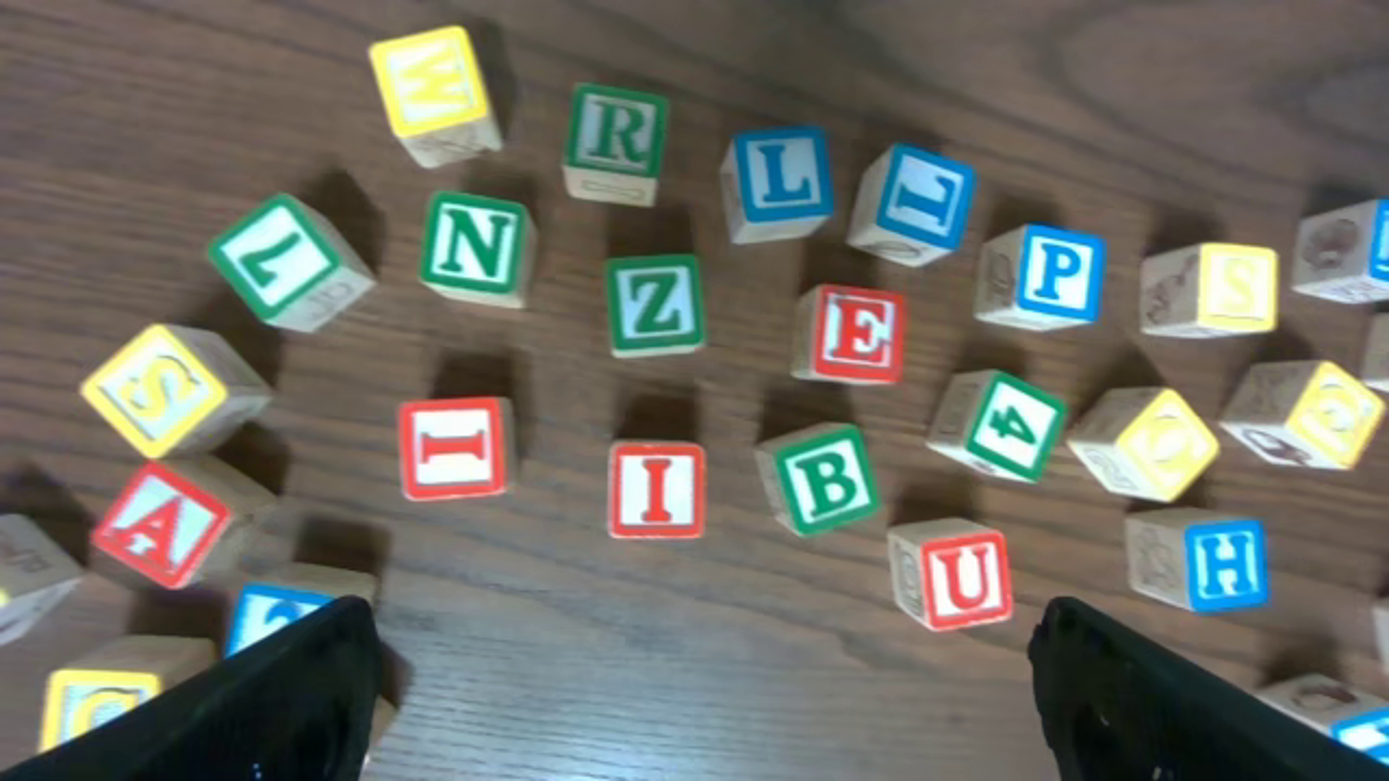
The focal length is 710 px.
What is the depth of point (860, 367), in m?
0.233
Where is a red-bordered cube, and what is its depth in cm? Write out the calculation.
Pixel: (654, 467)
Endpoints: (610, 490), (704, 490)
Size in the image = 704 - 610 = 94 px
True size ≈ 3.0 cm
Distance from the camera = focal length * true size / size in the image = 710 * 3.0 / 94 = 22.7 cm
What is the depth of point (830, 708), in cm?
26.0
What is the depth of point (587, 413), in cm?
25.2
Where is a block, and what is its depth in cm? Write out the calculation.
Pixel: (176, 391)
Endpoints: (130, 341), (221, 441)
Size in the image = sqrt((221 - 130)^2 + (441 - 341)^2) = 135 px
True size ≈ 3.9 cm
Distance from the camera = focal length * true size / size in the image = 710 * 3.9 / 135 = 20.5 cm
